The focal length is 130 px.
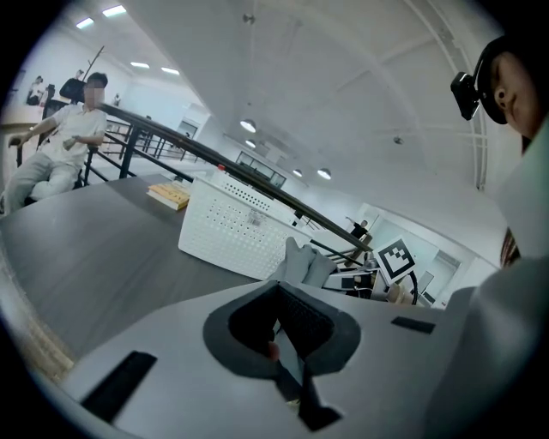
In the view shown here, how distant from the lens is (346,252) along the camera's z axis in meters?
3.22

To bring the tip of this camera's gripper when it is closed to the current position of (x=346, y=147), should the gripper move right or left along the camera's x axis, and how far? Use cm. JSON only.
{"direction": "right", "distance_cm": 220.3}

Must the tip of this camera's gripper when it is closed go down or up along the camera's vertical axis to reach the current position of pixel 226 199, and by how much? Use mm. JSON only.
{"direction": "up", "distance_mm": 97}

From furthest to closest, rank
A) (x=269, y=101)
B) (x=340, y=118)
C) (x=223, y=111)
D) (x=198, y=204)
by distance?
(x=223, y=111) → (x=269, y=101) → (x=340, y=118) → (x=198, y=204)

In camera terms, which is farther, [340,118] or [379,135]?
[340,118]

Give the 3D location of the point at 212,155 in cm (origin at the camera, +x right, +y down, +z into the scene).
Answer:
(-40.7, -40.1, 72.9)

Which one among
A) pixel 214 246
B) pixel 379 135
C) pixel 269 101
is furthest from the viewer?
pixel 269 101

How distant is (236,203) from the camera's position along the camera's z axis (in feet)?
0.94

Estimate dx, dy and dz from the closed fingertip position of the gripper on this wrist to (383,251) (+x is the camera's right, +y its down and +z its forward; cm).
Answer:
(17.7, 0.4, 7.3)

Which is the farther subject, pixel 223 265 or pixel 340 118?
pixel 340 118

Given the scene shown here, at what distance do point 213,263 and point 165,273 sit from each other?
0.13 metres

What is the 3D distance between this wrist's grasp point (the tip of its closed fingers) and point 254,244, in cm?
23.9

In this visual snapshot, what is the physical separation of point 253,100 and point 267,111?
0.59m

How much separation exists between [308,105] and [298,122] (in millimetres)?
859

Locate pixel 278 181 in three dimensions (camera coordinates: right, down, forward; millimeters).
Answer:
(103, -2069, 7025)

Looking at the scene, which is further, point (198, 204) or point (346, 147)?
point (346, 147)

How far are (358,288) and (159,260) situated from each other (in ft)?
1.41

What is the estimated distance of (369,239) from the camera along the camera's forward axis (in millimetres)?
3281

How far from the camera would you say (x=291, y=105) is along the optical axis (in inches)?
121.87

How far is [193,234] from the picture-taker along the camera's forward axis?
0.30 m

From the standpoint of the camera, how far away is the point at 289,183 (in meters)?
6.99

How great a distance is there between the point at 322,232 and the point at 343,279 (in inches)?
115.63

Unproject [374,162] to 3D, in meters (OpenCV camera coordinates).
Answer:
(2.985, -1.718, 3.234)

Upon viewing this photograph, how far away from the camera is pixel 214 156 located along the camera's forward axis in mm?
735

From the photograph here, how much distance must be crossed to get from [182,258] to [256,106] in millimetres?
5128

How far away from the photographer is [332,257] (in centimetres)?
319.8

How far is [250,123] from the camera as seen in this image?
3291mm
